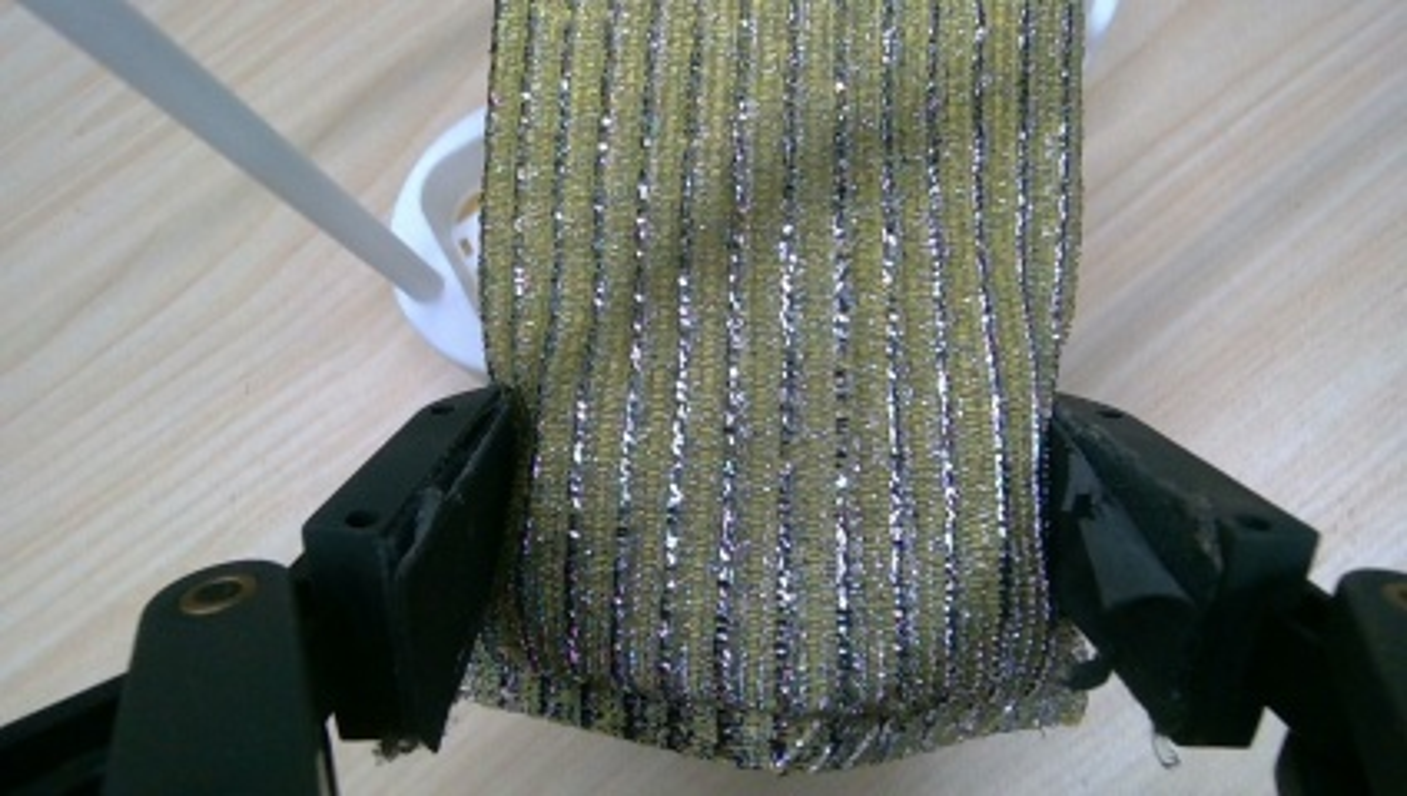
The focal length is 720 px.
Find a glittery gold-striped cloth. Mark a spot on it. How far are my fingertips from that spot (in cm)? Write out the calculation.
Where the fingertips would meet: pixel (765, 446), depth ≈ 11.4 cm
Glittery gold-striped cloth: pixel (784, 174), depth ≈ 8.7 cm
Ahead = object depth - fingertip depth = 8.7 - 11.4 = -2.7 cm
Right of the fingertips ≈ 0.0 cm
Down from the fingertips ≈ -3.4 cm
Total distance = √(ahead² + right² + down²) = √((-2.7)² + 0.0² + (-3.4)²) = 4.3 cm
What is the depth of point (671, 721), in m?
0.085
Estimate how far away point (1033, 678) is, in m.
0.087
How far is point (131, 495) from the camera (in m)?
0.176
